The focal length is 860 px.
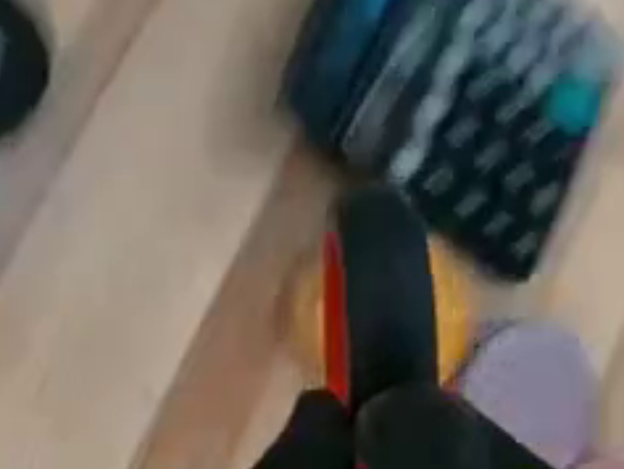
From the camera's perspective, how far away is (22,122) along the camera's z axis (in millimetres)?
286

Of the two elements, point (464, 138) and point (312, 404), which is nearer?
point (312, 404)

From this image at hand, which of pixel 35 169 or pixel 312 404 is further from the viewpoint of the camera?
pixel 35 169

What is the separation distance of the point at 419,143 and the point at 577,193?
0.371ft

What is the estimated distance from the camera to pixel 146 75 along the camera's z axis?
31.2cm

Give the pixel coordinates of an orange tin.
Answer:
[312,312]

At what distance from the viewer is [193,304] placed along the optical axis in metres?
0.32

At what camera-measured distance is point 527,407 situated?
0.34 m

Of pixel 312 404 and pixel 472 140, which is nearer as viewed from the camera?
pixel 312 404

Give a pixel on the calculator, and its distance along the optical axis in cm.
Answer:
[459,88], 33.8 cm

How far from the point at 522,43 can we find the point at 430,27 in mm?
49

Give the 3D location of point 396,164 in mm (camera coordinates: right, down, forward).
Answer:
(32, -26, 323)

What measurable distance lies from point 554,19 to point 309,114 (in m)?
0.13

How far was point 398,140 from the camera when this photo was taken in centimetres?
32.3

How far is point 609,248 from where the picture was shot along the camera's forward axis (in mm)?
411

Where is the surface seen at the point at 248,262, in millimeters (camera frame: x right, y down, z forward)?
(-24, 11, 327)

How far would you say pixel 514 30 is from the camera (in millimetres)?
351

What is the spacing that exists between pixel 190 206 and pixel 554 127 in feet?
0.52

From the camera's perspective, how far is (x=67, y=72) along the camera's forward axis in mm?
300
